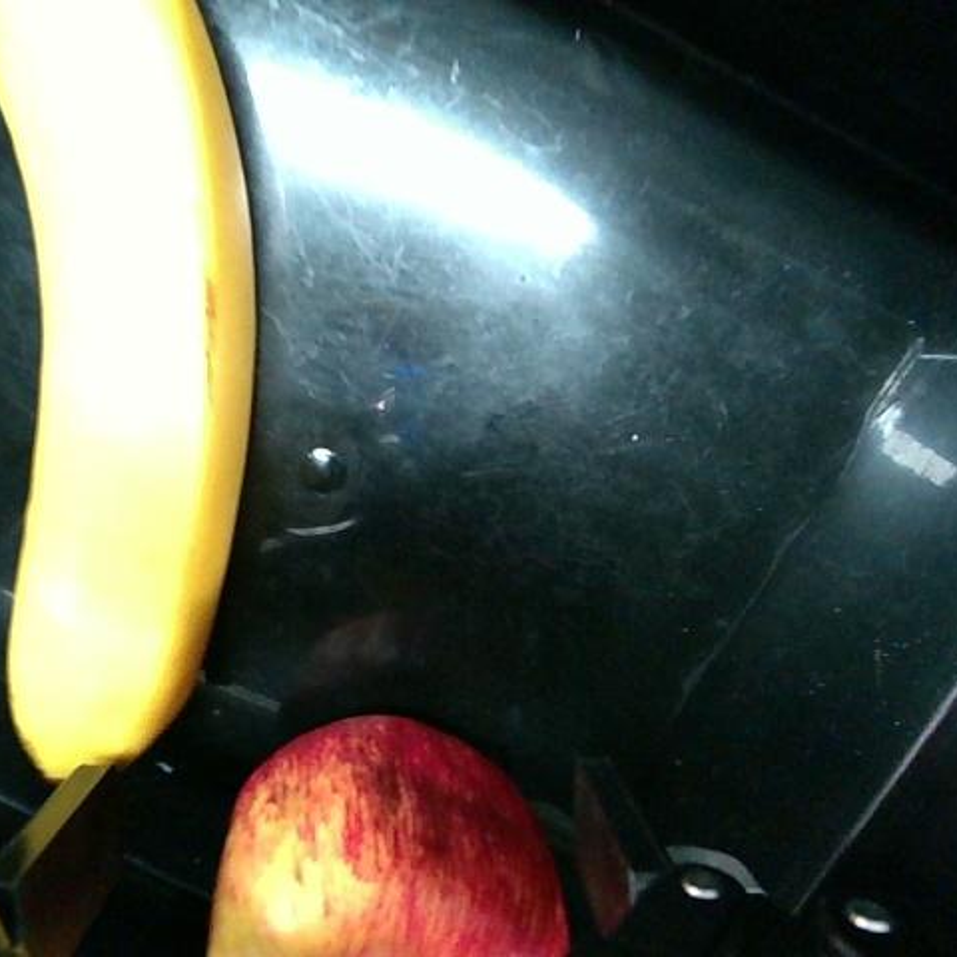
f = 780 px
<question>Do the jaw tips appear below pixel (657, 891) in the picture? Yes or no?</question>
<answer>No</answer>
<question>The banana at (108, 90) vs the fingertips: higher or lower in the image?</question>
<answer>Higher</answer>
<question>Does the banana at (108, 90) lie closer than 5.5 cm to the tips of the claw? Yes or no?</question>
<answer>No</answer>
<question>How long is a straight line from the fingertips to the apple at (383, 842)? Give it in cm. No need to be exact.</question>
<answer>roughly 3 cm</answer>
